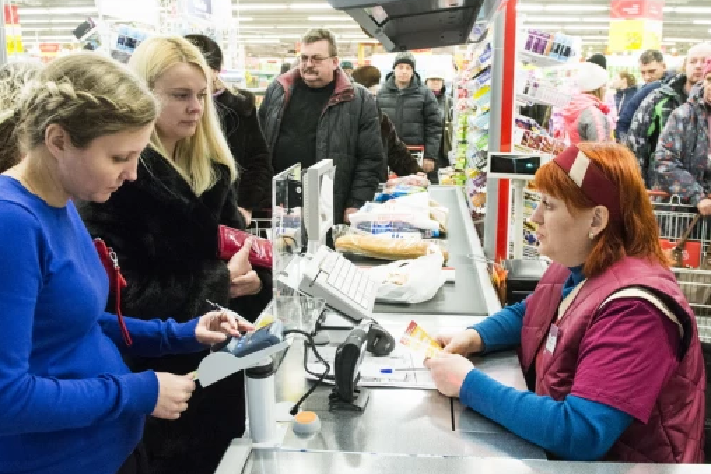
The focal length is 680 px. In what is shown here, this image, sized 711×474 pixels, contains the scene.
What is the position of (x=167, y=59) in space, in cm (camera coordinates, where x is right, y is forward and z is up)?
(-55, 197, 52)

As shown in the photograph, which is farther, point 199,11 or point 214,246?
point 199,11

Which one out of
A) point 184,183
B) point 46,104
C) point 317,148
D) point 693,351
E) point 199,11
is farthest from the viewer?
point 199,11

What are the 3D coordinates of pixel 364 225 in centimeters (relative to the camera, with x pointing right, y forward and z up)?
(4, 306, 5)

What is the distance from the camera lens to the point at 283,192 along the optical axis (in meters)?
1.91

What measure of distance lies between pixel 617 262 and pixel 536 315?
1.14 ft

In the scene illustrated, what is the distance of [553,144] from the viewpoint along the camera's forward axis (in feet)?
14.2

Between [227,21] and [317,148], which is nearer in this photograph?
[317,148]

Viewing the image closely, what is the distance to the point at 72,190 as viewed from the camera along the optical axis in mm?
1273

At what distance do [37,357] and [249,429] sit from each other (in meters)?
0.46

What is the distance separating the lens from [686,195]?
13.3 feet

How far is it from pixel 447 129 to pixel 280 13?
41.8 ft

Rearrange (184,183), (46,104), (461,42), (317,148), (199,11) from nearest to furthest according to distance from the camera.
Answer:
(46,104) → (184,183) → (461,42) → (317,148) → (199,11)

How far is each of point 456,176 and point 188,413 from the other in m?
4.74

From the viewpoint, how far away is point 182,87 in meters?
2.00

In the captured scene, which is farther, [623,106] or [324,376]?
[623,106]

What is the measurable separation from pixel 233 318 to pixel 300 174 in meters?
0.65

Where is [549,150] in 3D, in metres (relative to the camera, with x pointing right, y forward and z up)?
(1.20, 4.23, 0.54)

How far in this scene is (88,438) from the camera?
52.6 inches

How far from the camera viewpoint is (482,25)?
235 centimetres

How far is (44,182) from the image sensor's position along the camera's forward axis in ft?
4.13

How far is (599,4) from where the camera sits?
60.3 feet

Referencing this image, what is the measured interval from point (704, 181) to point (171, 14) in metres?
5.71
